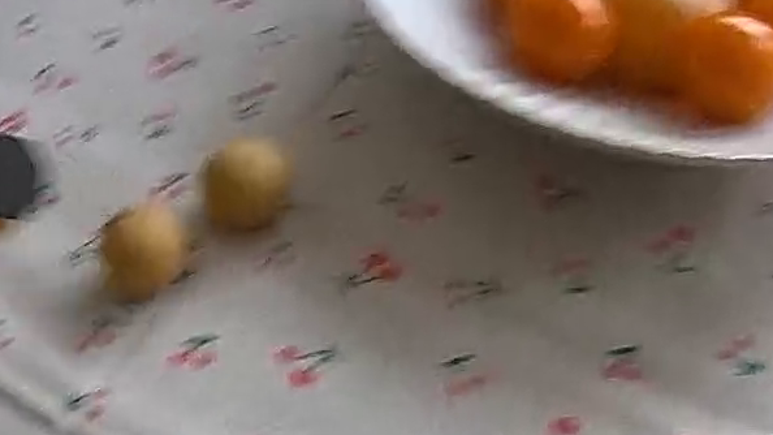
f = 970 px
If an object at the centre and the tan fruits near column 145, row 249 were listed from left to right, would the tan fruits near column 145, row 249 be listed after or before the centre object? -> before
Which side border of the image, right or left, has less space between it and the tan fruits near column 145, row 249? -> left
